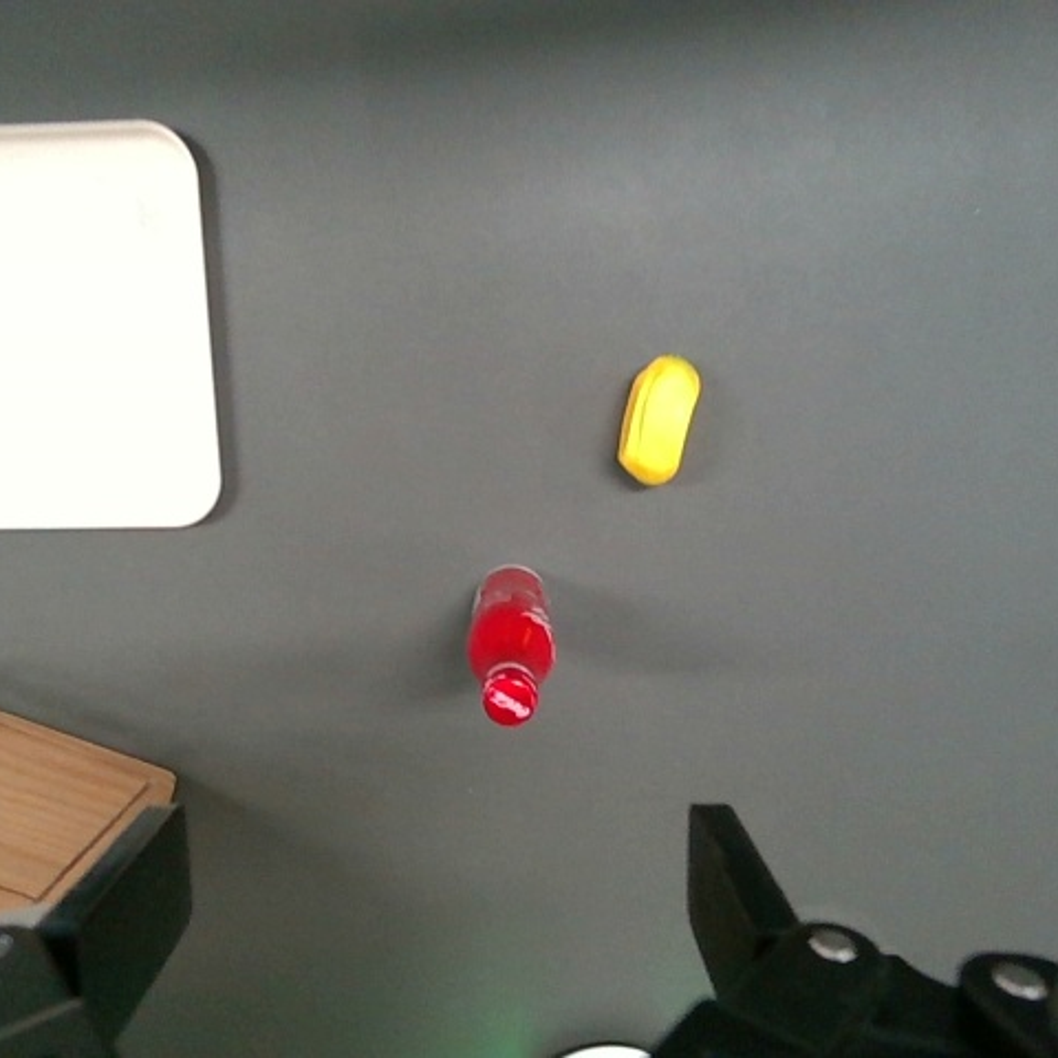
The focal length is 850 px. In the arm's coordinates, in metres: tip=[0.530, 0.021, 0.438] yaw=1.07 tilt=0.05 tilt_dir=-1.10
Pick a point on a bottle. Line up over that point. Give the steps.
Bottle: pixel (508, 640)
Where the gripper would land: (489, 498)
Error right in the image ≈ 0.013 m
Error up in the image ≈ -0.059 m
Image right, in the arm's axes = (cos(yaw), sin(yaw)) = (cos(1.07), sin(1.07)) = (0.480, 0.877)
Image up, in the arm's axes = (-sin(yaw), cos(yaw)) = (-0.877, 0.480)
Move = error right · image right + error up · image up = 0.013 · (0.480, 0.877) + (-0.059) · (-0.877, 0.480) = (0.058, -0.017) m
New position = tip + move = (0.530, 0.021) + (0.058, -0.017) = (0.588, 0.004) m
Length of the move = √(0.058² + (-0.017)²) = 0.060 m
Lined up to begin with (within 0.02 m)? 0.060 ≥ 0.02, so no
